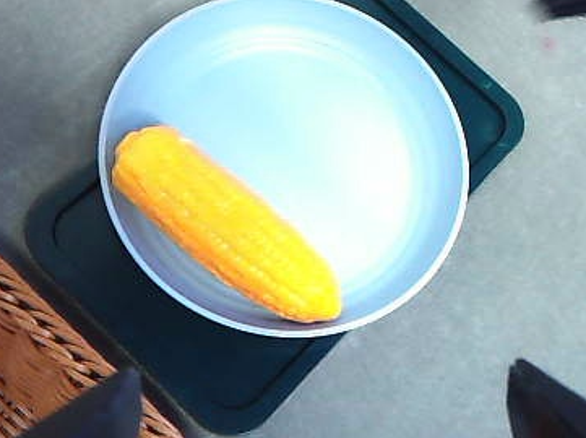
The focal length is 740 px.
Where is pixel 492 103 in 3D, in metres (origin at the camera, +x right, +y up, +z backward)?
(0.124, 0.072, -0.453)

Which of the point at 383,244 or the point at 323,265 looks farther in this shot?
the point at 383,244

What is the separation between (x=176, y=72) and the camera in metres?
0.424

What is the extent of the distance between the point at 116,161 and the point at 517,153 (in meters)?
0.240

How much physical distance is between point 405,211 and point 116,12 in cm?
20.9

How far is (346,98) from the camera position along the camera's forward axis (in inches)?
17.45

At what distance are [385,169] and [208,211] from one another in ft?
0.389

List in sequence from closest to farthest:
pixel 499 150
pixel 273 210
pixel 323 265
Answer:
pixel 323 265
pixel 273 210
pixel 499 150

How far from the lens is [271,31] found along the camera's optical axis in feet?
1.447

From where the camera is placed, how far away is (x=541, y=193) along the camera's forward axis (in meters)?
0.444

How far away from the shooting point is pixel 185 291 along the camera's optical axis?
0.376 meters

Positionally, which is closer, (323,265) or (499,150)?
(323,265)

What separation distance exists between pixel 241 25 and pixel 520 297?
0.228 metres

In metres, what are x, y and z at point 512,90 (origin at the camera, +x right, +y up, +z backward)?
(0.140, 0.083, -0.465)

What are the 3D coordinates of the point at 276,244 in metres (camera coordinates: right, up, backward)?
(-0.008, -0.013, -0.369)

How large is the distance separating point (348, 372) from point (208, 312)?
0.084 metres

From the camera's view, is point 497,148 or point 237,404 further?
point 497,148

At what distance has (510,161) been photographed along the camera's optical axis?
1.472ft

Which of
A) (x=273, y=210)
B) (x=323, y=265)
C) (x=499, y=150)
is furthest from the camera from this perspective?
(x=499, y=150)

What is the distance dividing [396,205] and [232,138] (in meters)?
0.102

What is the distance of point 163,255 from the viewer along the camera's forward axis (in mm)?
386

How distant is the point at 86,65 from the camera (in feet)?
1.416

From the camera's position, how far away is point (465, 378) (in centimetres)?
40.1
